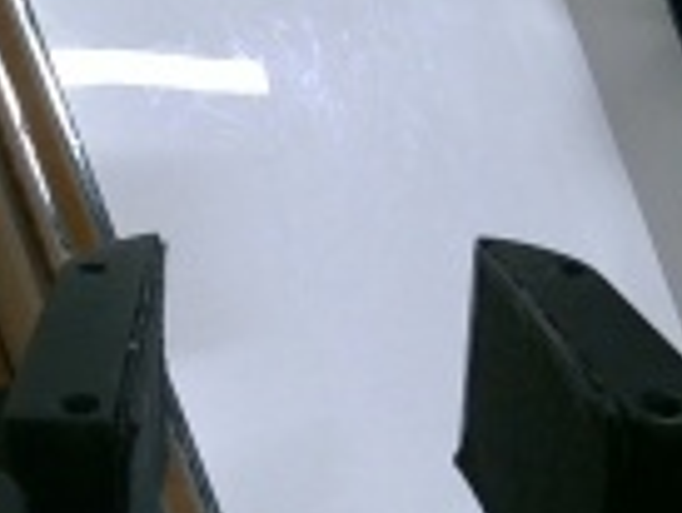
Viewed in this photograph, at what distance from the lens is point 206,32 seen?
15.9 centimetres

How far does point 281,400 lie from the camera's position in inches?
6.18

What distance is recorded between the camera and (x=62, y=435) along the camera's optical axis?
0.229 feet

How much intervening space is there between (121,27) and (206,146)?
0.02m

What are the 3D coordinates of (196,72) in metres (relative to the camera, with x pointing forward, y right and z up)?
(0.155, -0.021, 0.027)

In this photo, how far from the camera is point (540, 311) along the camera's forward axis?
8.9 centimetres

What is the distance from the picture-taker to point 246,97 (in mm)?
162

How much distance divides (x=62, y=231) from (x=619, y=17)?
0.544 feet

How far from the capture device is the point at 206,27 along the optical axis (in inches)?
6.26

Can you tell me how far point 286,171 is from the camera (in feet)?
0.54

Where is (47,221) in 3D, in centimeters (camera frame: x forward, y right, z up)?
(10.0, -2.8, 0.3)

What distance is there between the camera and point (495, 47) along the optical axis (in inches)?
8.52

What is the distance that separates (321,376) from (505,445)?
0.07 metres

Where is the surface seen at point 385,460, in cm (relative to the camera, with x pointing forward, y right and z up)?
(17.2, 0.7, -3.2)

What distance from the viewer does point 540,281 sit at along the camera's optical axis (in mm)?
94
